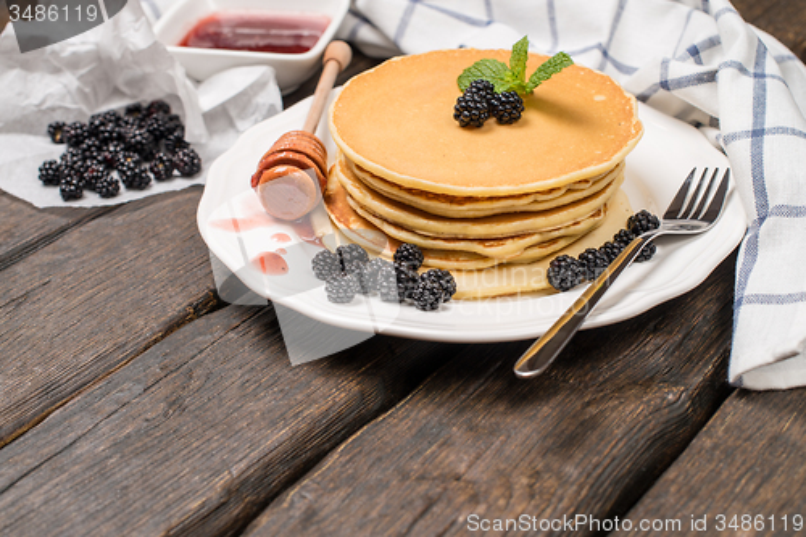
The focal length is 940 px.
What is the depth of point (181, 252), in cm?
50.2
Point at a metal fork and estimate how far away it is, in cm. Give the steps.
Position in the image: (674, 221)
Edge pixels: (516, 374), (729, 170)
Apparent span = sqrt((729 - 516)^2 + (374 - 170)^2) = 295 px
Physical span ≈ 14.4 cm
Depth = focal length * physical span / apparent span = 940 * 14.4 / 295 = 45.9 cm
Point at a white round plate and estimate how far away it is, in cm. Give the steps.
Position in the image: (463, 315)
Edge pixels: (211, 247), (743, 233)
Apparent span = sqrt((743 - 211)^2 + (247 - 233)^2) = 532 px
Physical span ≈ 25.2 cm
Depth = focal length * physical span / apparent span = 940 * 25.2 / 532 = 44.5 cm
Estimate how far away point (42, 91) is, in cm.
60.1
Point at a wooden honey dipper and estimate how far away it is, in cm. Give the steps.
Position in the image: (300, 152)
Edge pixels: (276, 216), (342, 41)
Apparent span = sqrt((342 - 276)^2 + (216 - 41)^2) = 187 px
Physical span ≈ 9.6 cm
Depth = focal length * physical span / apparent span = 940 * 9.6 / 187 = 48.3 cm
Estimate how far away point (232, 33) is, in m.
0.657
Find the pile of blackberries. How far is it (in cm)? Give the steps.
Position in the image: (120, 152)
Edge pixels: (39, 166), (184, 139)
Apparent span = sqrt((184 - 39)^2 + (166 - 139)^2) = 147 px
Physical span ≈ 9.0 cm
Depth = focal length * physical span / apparent span = 940 * 9.0 / 147 = 57.6 cm
